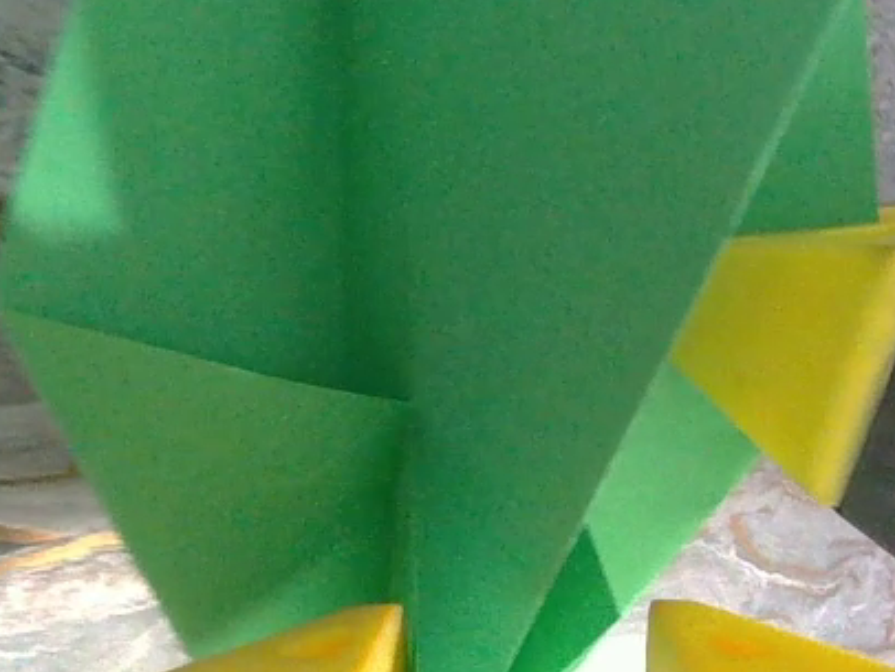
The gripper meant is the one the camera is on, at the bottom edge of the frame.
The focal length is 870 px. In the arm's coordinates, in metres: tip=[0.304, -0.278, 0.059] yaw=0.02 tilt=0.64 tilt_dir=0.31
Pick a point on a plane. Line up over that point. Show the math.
Plane: pixel (457, 192)
Spot straight below the gripper: (354, 500)
Gap right in the image ~ -0.001 m
Gap up in the image ~ 0.048 m
Image right, in the arm's axes = (cos(yaw), sin(yaw)) = (cos(0.02), sin(0.02)) = (1.000, 0.020)
Image up, in the arm's axes = (-sin(yaw), cos(yaw)) = (-0.020, 1.000)
Move = gap right * image right + gap up * image up = -0.001 * (1.000, 0.020) + 0.048 * (-0.020, 1.000) = (-0.002, 0.048) m
Goal = tip + move = (0.304, -0.278) + (-0.002, 0.048) = (0.302, -0.230) m
Length of the move = sqrt((-0.002)**2 + 0.048**2) = 0.048 m
Lined up to begin with (within 0.02 m)? 0.048 >= 0.02, so no
